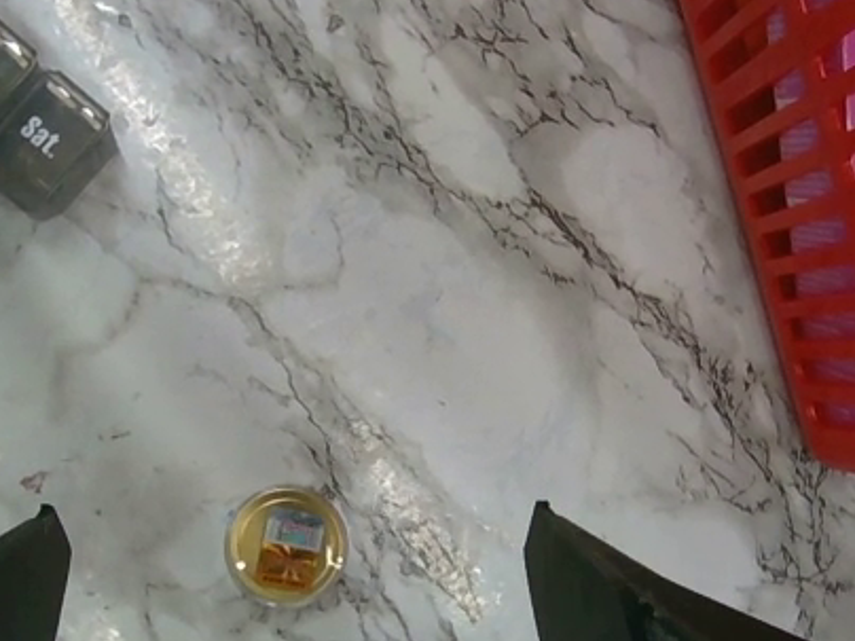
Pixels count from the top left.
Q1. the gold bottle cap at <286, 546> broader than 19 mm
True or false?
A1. True

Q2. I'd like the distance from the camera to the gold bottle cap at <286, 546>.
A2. 0.263 m

